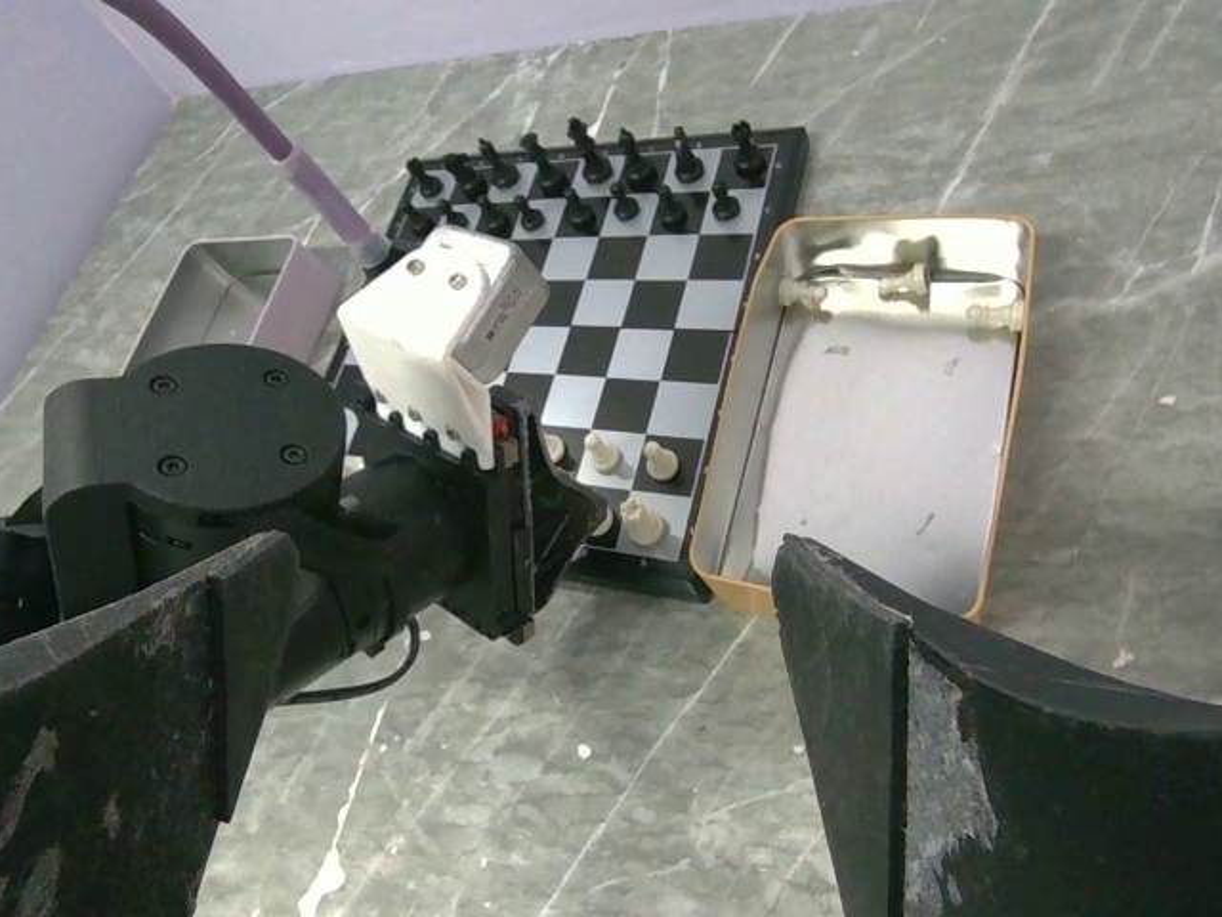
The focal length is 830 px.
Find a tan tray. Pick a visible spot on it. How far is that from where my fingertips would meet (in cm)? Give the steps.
Where the fingertips would meet: pixel (532, 559), depth ≈ 14.9 cm
Tan tray: pixel (873, 386), depth ≈ 40.7 cm
Ahead = object depth − fingertip depth = 40.7 − 14.9 = 25.8 cm
Right of the fingertips ≈ 15.8 cm
Down from the fingertips ≈ -5.2 cm
Straight-line distance = √(ahead² + right² + down²) = √(25.8² + 15.8² + (-5.2)²) = 30.7 cm
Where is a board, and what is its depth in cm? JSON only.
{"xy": [619, 363], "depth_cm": 45.6}
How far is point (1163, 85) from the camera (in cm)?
42.0
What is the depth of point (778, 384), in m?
0.43
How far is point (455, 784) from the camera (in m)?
0.41
